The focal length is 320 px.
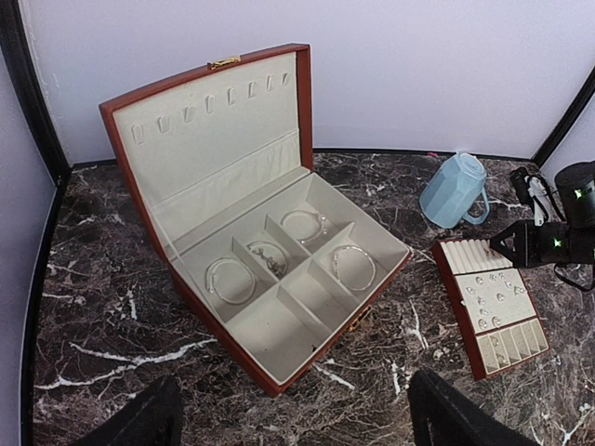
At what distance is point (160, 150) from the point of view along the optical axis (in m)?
0.271

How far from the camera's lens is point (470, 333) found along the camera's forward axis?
357 mm

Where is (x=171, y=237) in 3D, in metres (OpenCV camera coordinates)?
(-0.124, 0.014, 0.321)

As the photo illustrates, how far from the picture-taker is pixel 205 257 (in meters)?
0.359

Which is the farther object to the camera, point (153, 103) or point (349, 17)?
point (349, 17)

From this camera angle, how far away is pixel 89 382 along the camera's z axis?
0.271m

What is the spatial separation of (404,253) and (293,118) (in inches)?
8.49

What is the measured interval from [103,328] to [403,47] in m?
0.582

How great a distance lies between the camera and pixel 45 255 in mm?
355

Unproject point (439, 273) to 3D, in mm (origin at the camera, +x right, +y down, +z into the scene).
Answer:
(220, 72, 431)

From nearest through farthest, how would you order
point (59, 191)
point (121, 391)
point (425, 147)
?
point (121, 391)
point (59, 191)
point (425, 147)

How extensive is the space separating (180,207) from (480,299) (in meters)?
0.403

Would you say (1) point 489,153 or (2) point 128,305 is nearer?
(2) point 128,305

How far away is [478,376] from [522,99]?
617 mm

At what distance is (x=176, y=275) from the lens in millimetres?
311

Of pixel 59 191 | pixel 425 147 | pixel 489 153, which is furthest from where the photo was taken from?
pixel 489 153

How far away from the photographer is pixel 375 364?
0.338 meters

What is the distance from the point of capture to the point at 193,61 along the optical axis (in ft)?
1.309

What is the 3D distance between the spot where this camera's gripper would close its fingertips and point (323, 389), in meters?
0.257

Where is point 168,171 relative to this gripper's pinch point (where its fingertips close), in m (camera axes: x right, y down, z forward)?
(-0.118, -0.105, 0.195)

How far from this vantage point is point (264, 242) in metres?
0.413

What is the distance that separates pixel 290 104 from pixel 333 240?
0.175m

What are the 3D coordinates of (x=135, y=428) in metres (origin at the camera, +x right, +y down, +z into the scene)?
(-0.038, 0.050, 0.061)

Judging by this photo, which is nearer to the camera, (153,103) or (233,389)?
(153,103)

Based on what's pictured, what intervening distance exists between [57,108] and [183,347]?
407 millimetres

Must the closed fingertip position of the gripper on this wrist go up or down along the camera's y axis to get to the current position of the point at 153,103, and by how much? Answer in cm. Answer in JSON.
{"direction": "up", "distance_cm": 15.7}

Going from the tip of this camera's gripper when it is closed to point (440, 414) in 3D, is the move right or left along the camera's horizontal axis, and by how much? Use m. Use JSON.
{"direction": "right", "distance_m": 0.039}
